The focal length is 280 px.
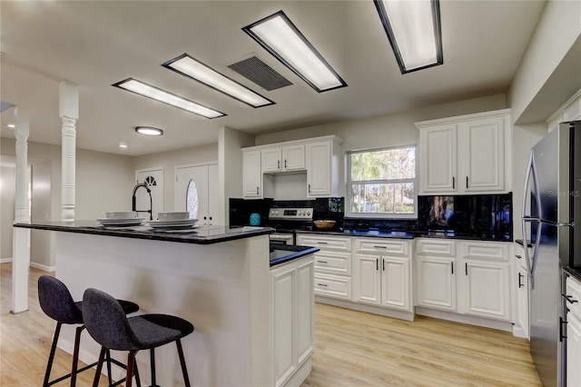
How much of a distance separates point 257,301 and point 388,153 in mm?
3075

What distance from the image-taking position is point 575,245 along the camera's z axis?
1.45 metres

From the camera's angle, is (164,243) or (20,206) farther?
(20,206)

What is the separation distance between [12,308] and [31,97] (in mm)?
2541

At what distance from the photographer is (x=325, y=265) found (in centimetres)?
352

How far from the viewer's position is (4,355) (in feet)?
7.75

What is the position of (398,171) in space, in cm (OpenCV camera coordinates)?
(148, -30, 382)

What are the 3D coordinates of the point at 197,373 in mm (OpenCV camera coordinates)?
(-550, 1065, 1650)

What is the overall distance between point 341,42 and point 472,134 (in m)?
1.86

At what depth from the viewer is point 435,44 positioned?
2.17m

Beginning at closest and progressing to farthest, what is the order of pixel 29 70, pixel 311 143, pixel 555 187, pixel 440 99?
pixel 555 187 → pixel 29 70 → pixel 440 99 → pixel 311 143

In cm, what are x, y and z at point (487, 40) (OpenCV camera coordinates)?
(149, -115, 210)

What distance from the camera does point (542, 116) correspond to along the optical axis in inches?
97.1

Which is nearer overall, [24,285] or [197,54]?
[197,54]

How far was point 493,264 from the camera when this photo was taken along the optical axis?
2771 mm

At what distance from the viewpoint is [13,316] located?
3.22 metres

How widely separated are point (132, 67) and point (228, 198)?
233cm

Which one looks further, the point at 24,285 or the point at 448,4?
the point at 24,285

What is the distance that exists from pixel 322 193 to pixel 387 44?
2.16 metres

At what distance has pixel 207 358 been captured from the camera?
1.61 metres

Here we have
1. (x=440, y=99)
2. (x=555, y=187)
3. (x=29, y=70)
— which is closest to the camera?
(x=555, y=187)

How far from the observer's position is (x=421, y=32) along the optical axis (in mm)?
2039

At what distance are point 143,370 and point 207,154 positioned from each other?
173 inches
